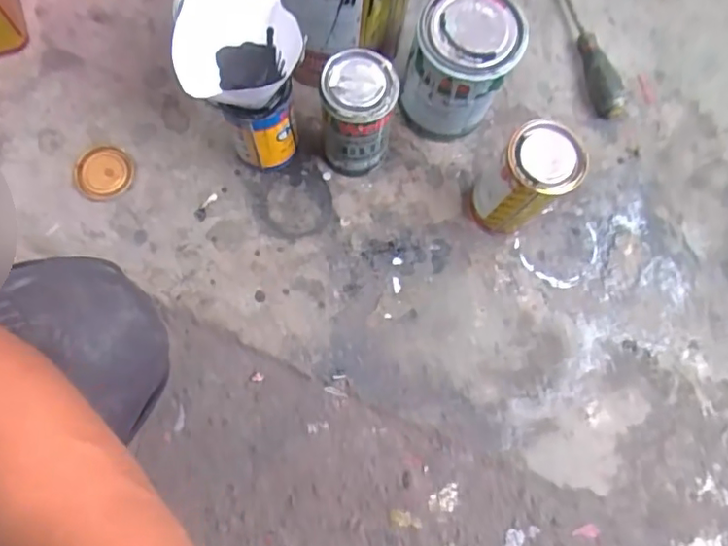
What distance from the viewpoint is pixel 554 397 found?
1.958 ft

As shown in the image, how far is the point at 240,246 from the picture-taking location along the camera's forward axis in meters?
0.610

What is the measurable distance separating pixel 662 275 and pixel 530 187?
0.231m

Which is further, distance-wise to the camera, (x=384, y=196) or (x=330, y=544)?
(x=384, y=196)

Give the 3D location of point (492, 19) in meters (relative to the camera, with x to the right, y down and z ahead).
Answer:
(0.122, -0.242, 0.545)

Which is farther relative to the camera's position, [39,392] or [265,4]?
[265,4]

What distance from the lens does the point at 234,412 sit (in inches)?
22.82

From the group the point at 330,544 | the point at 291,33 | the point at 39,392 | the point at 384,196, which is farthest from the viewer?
the point at 384,196

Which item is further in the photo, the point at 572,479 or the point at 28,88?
the point at 28,88

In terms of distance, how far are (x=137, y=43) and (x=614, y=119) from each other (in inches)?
22.62

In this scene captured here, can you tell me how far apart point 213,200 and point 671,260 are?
20.17 inches

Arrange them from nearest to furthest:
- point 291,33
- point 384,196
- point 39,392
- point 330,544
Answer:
point 39,392 → point 291,33 → point 330,544 → point 384,196

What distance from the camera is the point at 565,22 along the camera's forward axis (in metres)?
0.725

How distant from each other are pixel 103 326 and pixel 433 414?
1.145 feet

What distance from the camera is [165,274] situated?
59.7cm

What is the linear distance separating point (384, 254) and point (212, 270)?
18.9 centimetres

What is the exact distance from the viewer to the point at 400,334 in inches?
23.75

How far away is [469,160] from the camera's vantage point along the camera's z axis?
0.652m

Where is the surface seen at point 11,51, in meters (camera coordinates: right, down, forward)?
(-0.428, -0.270, 0.655)

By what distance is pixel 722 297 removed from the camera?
2.084 ft

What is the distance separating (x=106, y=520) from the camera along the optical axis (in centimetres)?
22.1

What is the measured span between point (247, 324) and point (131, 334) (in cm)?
22.2

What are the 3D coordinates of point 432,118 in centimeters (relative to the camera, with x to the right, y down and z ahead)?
(7.4, -17.1, 62.6)
